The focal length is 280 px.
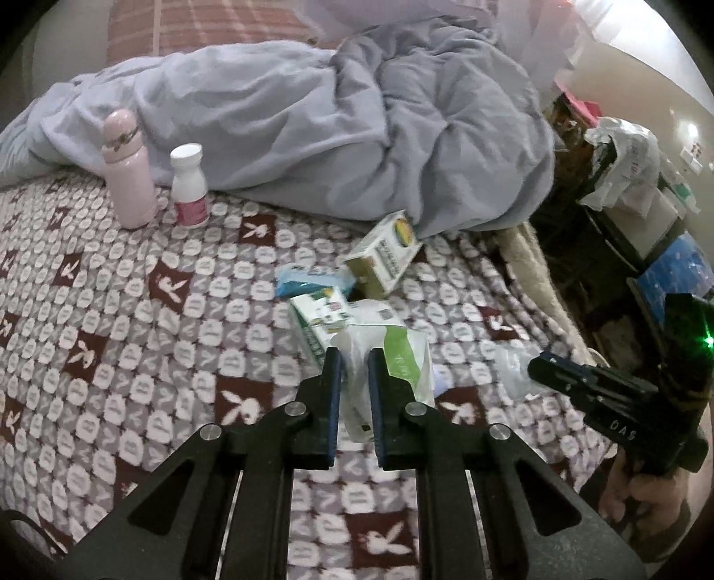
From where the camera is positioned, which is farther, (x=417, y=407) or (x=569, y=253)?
(x=569, y=253)

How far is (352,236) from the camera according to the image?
357 millimetres

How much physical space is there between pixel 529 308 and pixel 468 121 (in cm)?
26.6

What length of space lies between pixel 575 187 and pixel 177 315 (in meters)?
1.688

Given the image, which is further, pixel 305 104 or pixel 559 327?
pixel 559 327

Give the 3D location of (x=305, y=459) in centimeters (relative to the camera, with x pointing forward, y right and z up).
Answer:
(6.4, -1.3, -4.6)

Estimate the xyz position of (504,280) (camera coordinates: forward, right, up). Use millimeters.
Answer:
(361, 222, 16)

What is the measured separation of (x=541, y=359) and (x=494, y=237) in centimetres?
26.8

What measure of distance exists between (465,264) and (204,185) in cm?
36.9

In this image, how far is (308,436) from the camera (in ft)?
0.231

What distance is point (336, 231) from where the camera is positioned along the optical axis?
360 mm

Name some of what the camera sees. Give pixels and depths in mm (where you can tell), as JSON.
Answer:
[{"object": "white pill bottle", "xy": [189, 188], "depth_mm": 278}, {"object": "pink bottle", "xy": [126, 172]}, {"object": "rumpled grey duvet", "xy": [334, 125], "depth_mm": 275}, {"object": "blue packet", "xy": [307, 279], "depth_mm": 273}]

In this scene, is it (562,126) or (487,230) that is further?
(562,126)

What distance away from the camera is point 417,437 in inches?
2.71

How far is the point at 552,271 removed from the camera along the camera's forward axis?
1256 mm

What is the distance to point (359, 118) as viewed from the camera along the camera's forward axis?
11.11 inches

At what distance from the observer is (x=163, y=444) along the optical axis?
0.513ft

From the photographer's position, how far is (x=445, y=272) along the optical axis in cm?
34.8
